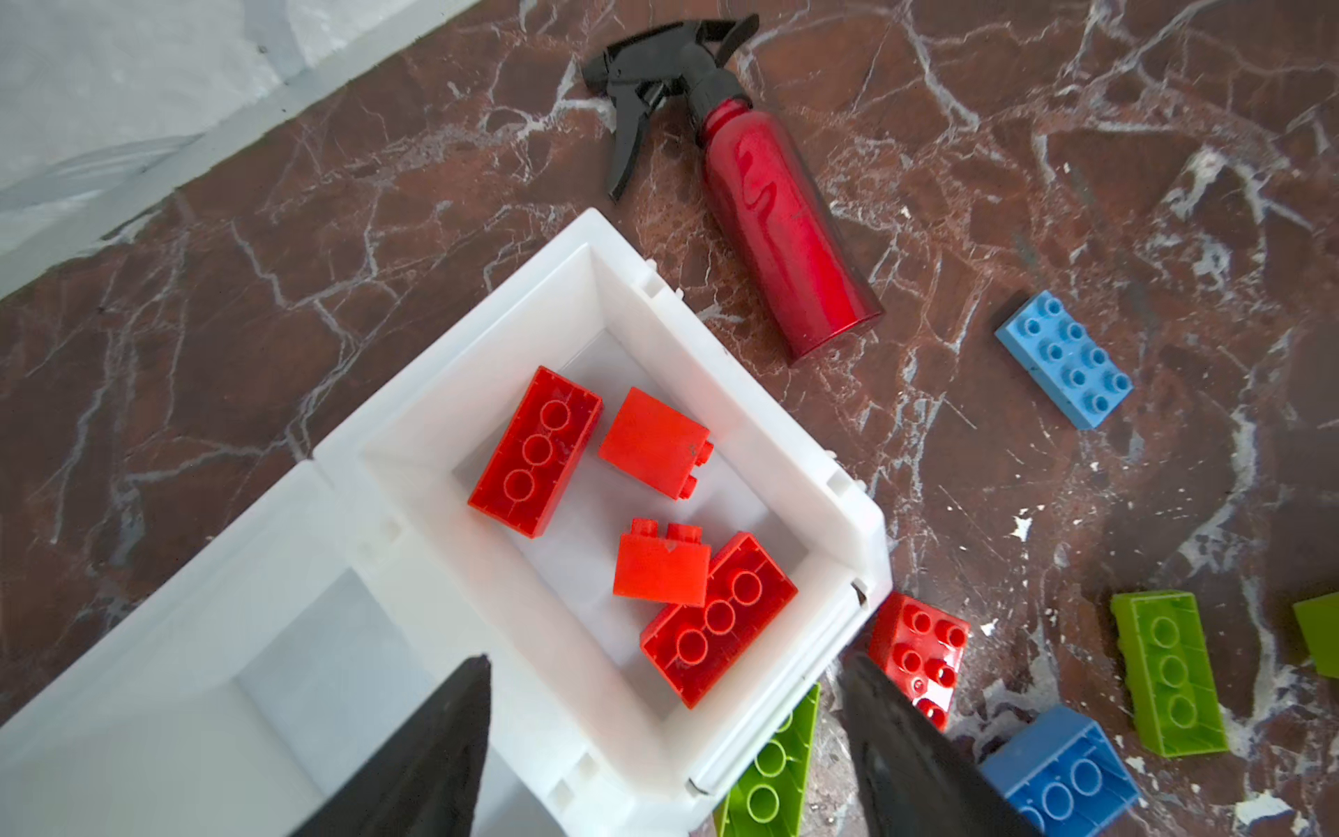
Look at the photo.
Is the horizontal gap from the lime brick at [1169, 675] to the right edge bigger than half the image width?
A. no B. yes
A
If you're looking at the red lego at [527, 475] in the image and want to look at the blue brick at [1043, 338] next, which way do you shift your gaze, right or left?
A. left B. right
B
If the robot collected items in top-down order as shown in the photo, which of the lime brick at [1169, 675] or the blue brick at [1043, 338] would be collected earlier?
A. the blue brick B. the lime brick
A
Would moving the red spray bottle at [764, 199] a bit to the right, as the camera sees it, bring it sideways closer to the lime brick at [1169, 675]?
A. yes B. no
A
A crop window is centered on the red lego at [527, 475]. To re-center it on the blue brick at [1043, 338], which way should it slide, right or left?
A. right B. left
A
